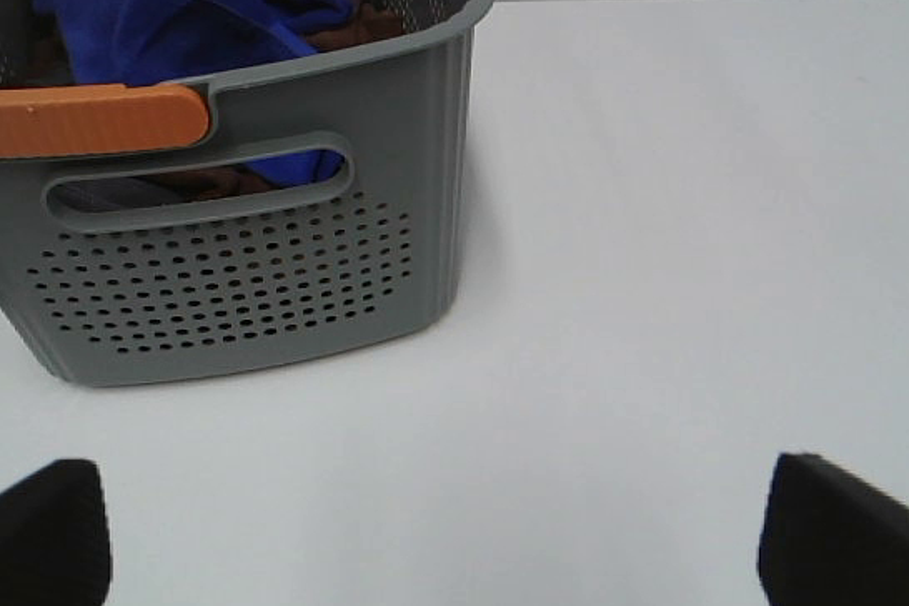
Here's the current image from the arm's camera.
[request] If the robot grabbed at the view's centre and missed the royal-blue towel located at (x=192, y=5), on which side of the royal-blue towel located at (x=192, y=5) did that attempt land, left or right?
[reply] right
[request] If a pan meant to centre the orange handle went the right way but far too far, which edge of the view would the orange handle drift toward, left or right?
[reply] right
[request] In which direction, right or left, would the royal-blue towel located at (x=192, y=5) travel across the frame if it were brought toward the middle?
[reply] right
